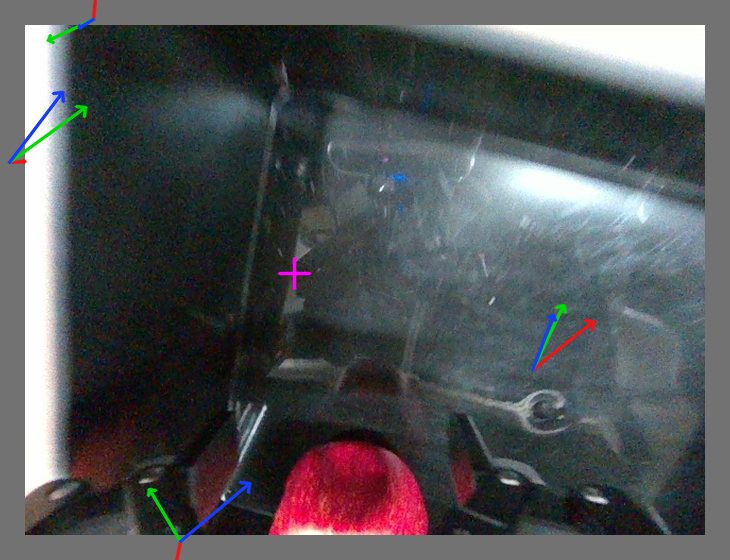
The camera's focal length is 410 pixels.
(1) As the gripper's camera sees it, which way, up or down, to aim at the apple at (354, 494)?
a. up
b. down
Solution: b.
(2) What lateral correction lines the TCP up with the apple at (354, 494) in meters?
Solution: Right by 0.005 m
